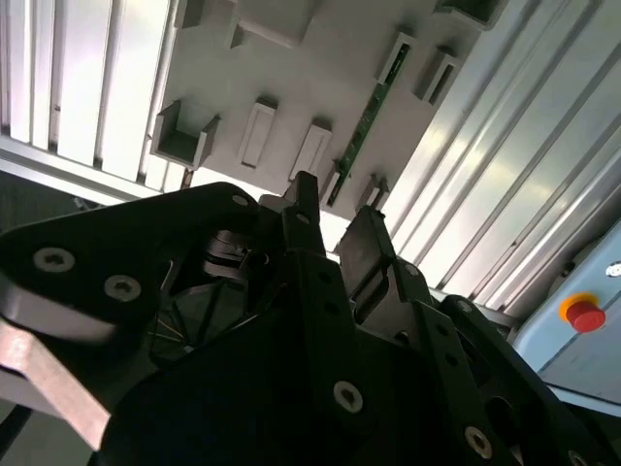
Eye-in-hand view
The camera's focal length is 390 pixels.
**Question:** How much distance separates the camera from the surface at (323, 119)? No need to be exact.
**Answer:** 0.31 m

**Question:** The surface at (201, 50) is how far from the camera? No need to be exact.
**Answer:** 0.29 m

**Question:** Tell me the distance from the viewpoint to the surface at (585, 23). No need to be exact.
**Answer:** 0.28 m

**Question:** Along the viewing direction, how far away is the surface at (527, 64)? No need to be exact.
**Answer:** 0.29 m

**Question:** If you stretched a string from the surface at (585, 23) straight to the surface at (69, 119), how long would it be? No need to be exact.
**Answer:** 0.41 m

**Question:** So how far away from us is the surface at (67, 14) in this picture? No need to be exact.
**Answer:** 0.28 m

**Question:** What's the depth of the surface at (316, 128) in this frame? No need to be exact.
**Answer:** 0.30 m

